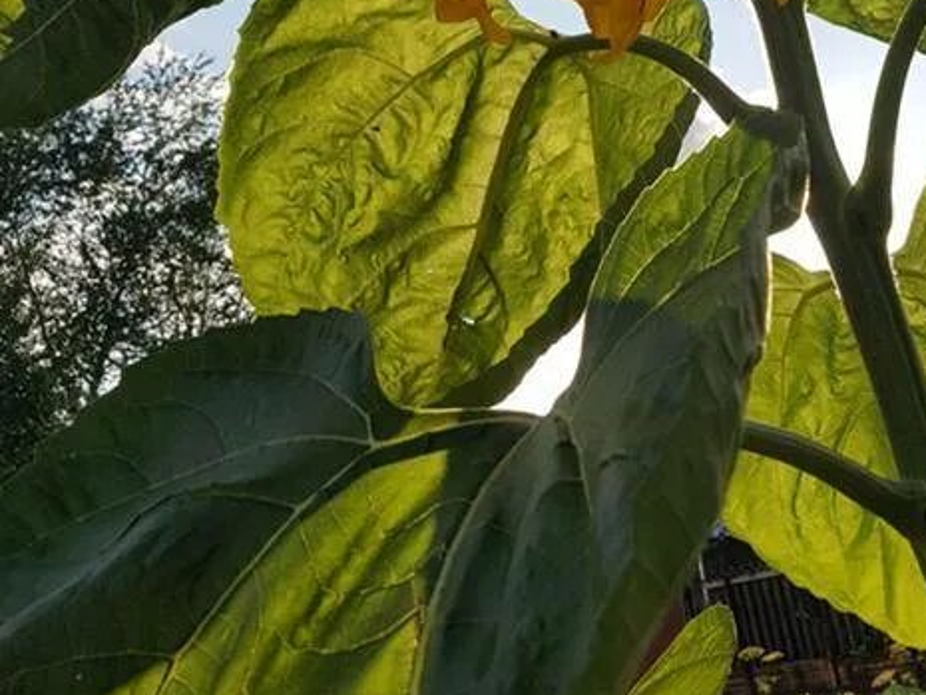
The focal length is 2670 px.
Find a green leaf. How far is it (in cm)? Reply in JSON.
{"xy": [429, 166], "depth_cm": 119.9}
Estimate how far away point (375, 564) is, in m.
0.927
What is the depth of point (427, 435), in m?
0.951
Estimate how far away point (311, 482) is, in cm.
93.4
